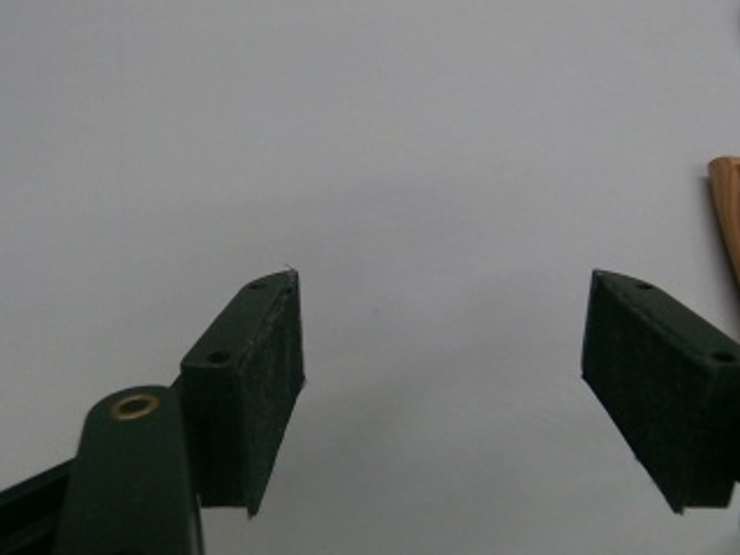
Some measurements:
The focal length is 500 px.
Looking through the camera, the spot at pixel (597, 456) is about 12.9 cm away.
Looking through the camera, the spot at pixel (396, 442) is about 13.0 cm away.
Looking through the camera, the spot at pixel (250, 95) is about 20.6 cm away.
Looking through the camera, the spot at pixel (385, 160) is about 18.8 cm away.
Looking through the camera, the spot at pixel (713, 276) is about 16.2 cm away.
Looking through the camera, the spot at pixel (232, 415) is about 6.8 cm away.
The spot at pixel (526, 304) lies at roughly 15.5 cm from the camera.
